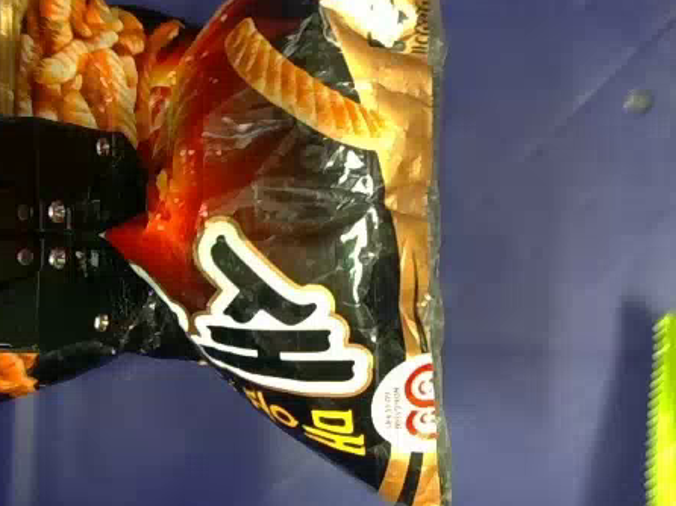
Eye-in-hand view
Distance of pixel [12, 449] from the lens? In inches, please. 9.7 inches
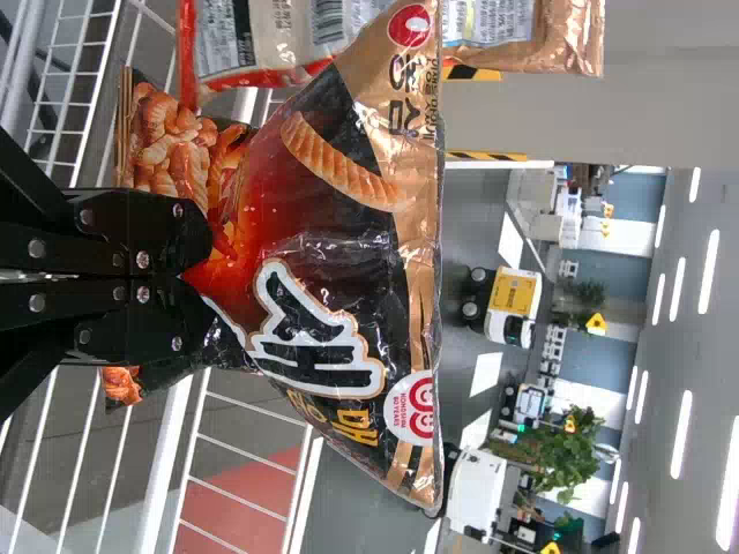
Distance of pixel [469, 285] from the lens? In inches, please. 178.7 inches
